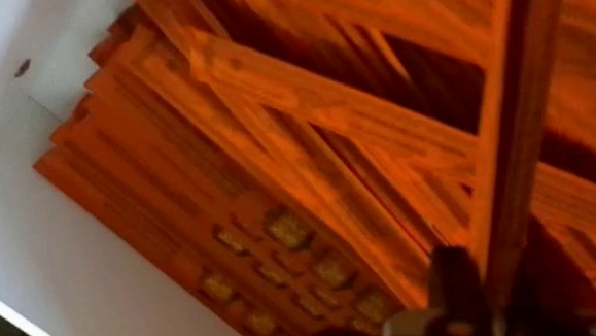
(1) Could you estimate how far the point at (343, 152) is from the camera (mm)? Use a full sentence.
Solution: In camera coordinates, the point at (343, 152) has a depth of 263 mm.
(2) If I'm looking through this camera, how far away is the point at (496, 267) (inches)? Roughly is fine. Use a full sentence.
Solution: Measured from the camera, the point at (496, 267) is 6 in away.
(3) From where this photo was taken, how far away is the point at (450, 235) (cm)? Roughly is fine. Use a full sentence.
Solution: The depth of the point at (450, 235) is 26 cm.
